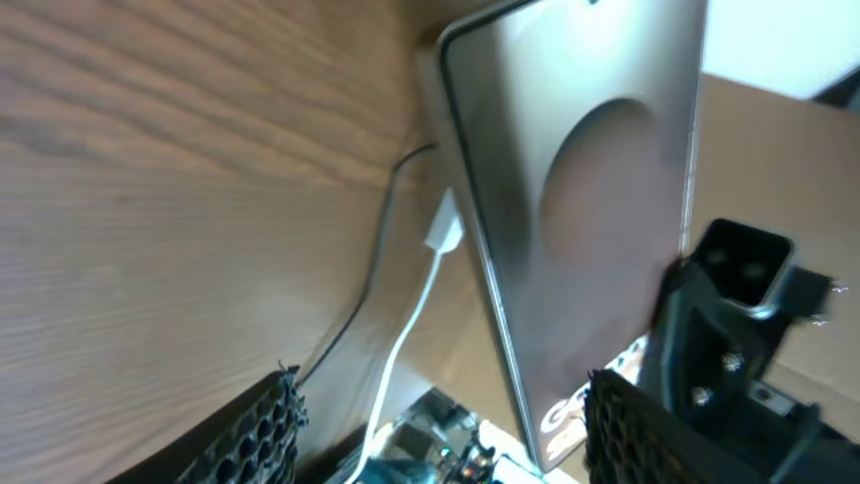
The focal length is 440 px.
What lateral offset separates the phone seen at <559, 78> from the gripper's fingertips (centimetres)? 2.6 right
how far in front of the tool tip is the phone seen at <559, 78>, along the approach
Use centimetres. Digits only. 2.3
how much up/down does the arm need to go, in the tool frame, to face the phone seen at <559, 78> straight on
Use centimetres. 6.3 up
